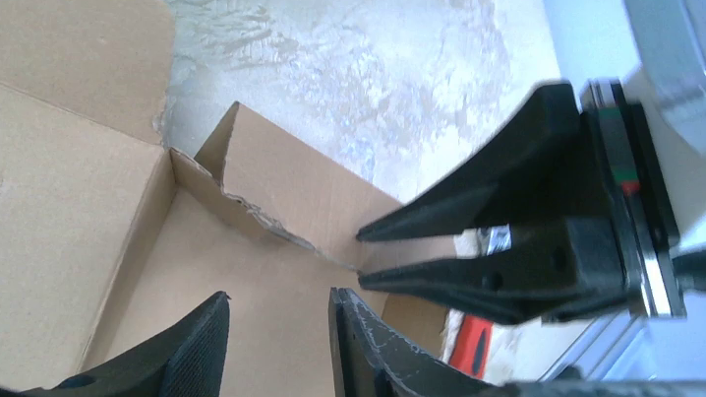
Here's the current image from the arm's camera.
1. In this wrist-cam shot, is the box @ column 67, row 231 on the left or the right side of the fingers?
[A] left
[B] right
A
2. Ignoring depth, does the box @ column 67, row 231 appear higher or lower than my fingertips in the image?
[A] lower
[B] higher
B
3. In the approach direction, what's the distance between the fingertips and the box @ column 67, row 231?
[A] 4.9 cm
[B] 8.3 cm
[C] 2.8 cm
C
